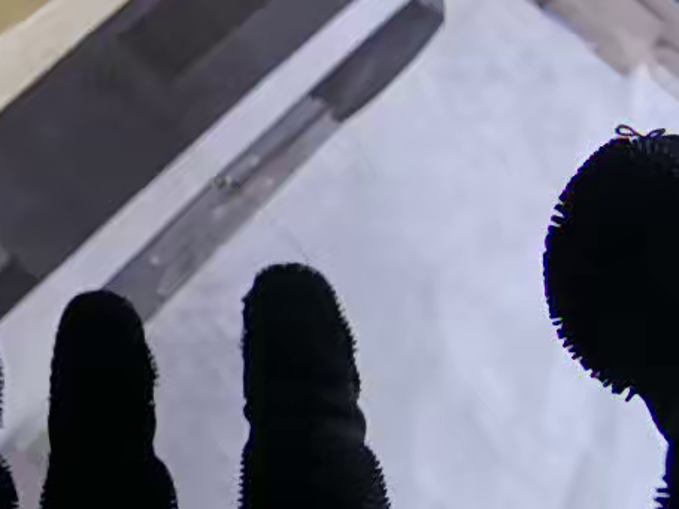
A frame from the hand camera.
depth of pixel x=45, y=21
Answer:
Roughly 0.419 m.
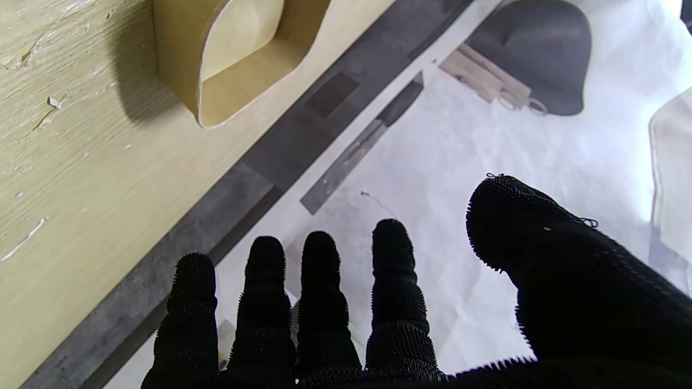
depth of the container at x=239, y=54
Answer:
Roughly 0.275 m.
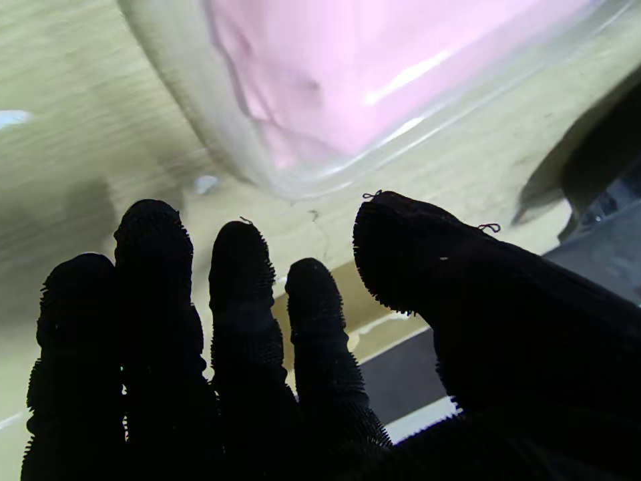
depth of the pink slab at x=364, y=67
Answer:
Roughly 0.120 m.
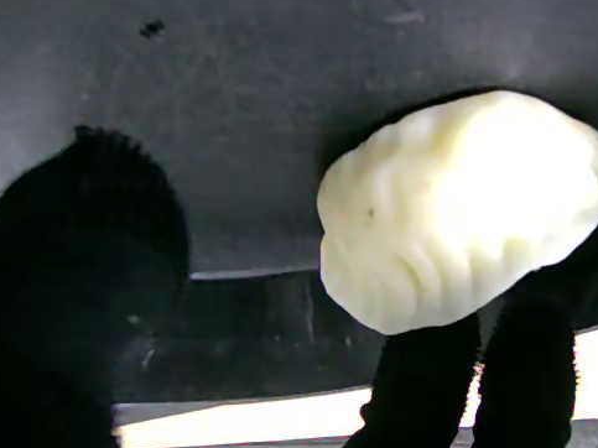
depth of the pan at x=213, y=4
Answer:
Roughly 0.109 m.
